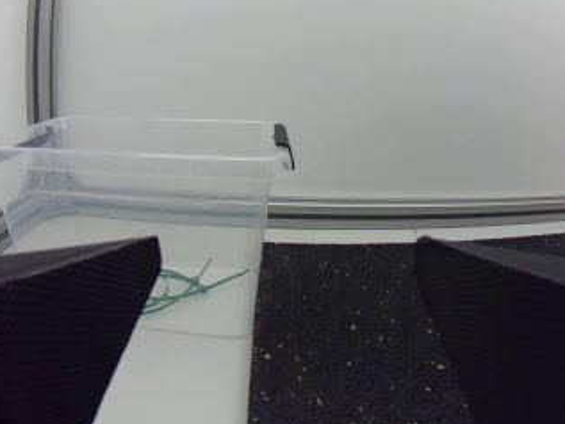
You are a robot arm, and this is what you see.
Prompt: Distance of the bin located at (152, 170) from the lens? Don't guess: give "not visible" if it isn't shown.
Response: Approximately 282 mm.

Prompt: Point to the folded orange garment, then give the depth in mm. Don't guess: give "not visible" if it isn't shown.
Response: not visible

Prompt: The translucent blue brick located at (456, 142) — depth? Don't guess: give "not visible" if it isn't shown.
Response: not visible

